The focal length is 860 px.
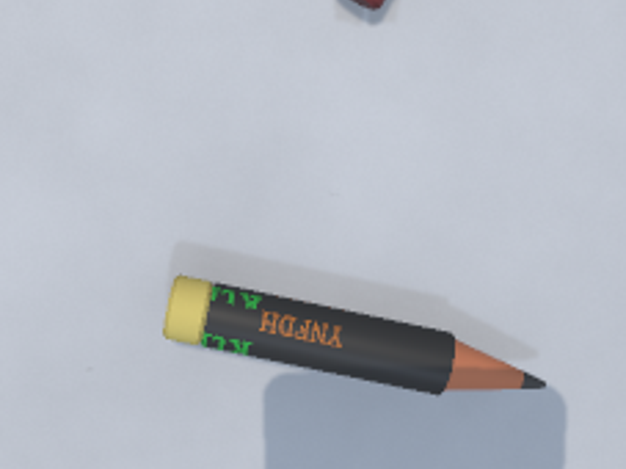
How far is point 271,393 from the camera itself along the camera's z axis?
0.724 feet

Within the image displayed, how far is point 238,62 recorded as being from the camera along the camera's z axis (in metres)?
0.209

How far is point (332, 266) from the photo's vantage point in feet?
0.711

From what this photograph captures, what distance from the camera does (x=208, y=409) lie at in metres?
0.220

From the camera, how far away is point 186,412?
220mm

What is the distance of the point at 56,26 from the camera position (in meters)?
0.205

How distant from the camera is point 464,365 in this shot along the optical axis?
0.682 ft
